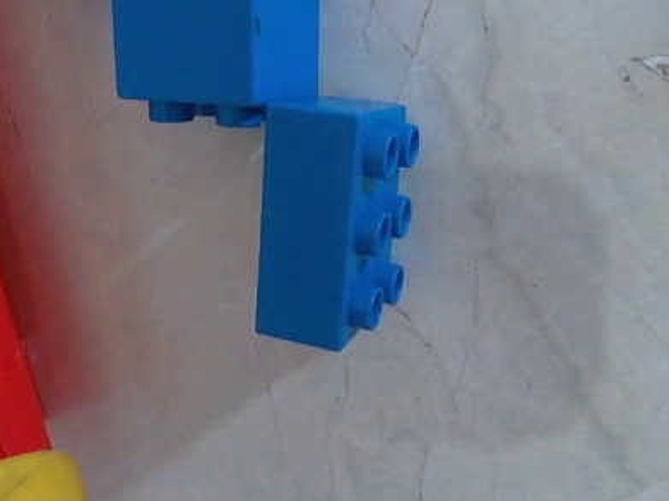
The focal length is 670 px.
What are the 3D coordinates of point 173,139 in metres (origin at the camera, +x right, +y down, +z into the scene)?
(-0.041, -0.029, 0.174)

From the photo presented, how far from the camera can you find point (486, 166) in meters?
0.147

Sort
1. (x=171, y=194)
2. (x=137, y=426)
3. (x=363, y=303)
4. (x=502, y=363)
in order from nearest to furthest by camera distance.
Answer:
(x=363, y=303) < (x=502, y=363) < (x=171, y=194) < (x=137, y=426)

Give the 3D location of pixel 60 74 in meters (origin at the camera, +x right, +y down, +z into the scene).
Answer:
(-0.072, -0.047, 0.182)

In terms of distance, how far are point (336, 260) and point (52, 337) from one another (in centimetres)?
11.6

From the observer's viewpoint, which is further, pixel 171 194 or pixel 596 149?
pixel 171 194

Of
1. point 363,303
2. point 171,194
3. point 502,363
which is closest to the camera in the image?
point 363,303

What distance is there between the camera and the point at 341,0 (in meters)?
0.149

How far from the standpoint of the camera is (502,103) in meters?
0.142

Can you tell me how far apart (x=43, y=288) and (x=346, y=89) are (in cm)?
11.1

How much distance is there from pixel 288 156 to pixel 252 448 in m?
0.097

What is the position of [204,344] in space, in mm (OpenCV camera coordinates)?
(-35, 26, 187)

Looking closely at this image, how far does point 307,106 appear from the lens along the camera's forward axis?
5.00 inches

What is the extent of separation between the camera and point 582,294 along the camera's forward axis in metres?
0.146

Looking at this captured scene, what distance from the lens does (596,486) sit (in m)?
0.156

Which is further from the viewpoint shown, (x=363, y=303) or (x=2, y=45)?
(x=2, y=45)

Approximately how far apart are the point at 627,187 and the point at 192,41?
3.66 inches

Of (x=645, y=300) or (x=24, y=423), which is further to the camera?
(x=24, y=423)

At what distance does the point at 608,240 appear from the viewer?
141mm

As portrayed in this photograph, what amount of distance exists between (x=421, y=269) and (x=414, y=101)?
3.9cm

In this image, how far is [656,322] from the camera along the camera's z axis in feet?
0.464

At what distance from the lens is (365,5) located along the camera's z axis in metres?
0.147
